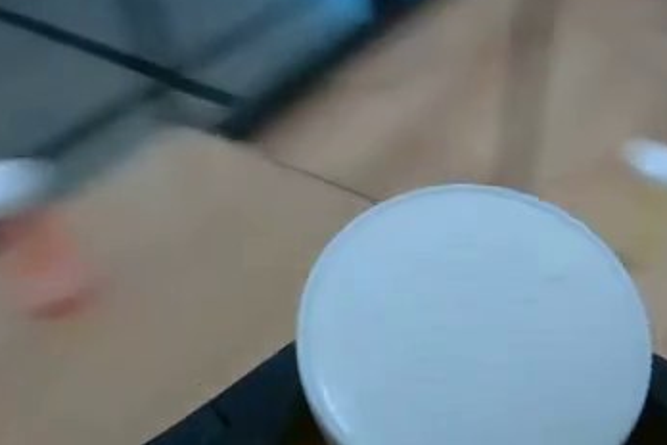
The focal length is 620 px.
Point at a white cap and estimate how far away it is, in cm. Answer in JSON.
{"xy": [472, 338], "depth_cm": 7.9}
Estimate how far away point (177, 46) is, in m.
2.25
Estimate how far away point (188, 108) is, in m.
1.96
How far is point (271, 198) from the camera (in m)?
0.30
